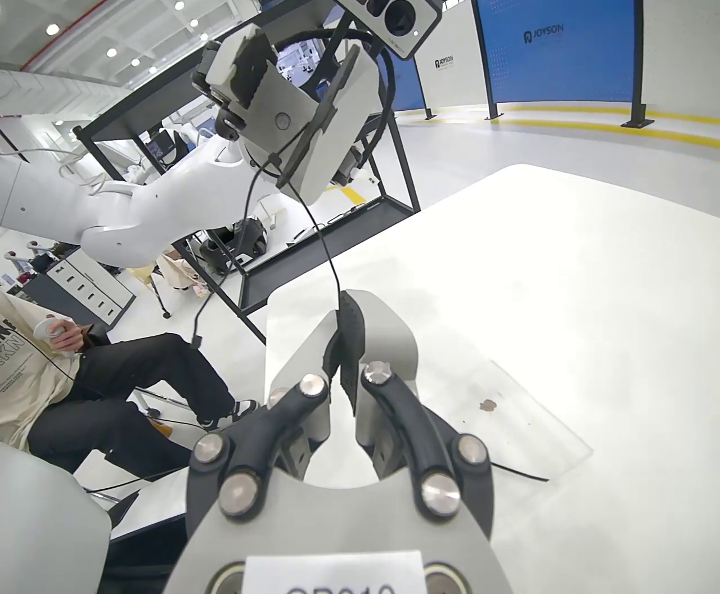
point (590, 159) or point (636, 307) nearer to camera point (636, 307)
Check whether the distance from the camera to point (517, 129) exceeds 1 m. Write 1 for yes and 0 for no. 1
What's the depth to point (477, 149) (m)? approx. 2.07 m
whats closer to the camera point (548, 306) or point (557, 98) point (548, 306)
